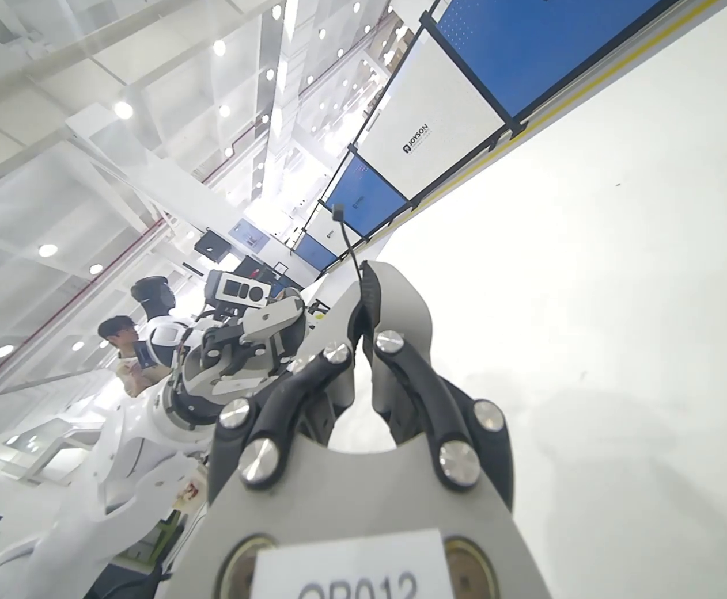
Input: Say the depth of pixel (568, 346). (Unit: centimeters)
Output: 16.8 cm
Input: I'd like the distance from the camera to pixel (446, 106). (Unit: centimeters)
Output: 175.8 cm
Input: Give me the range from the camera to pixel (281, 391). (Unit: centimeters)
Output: 7.8 cm
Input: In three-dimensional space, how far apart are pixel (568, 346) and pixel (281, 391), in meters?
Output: 0.187 m
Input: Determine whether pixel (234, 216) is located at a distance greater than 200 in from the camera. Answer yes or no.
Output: No
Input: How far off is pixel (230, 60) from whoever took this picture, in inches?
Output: 142.4 in
